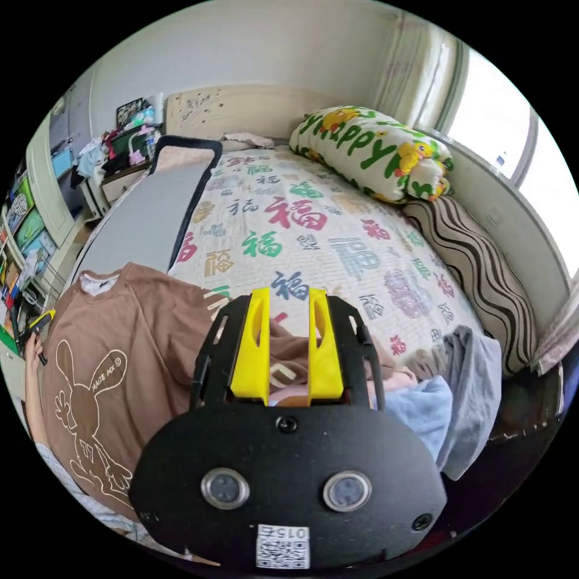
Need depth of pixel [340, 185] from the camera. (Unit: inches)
Around 30.1 in.
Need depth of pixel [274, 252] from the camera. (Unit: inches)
Around 16.4 in.
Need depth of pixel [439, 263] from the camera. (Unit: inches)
Around 21.9 in.
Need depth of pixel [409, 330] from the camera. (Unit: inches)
Around 14.0 in.
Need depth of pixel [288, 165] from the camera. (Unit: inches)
Around 32.4 in.
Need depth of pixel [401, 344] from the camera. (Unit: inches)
Around 13.1 in.
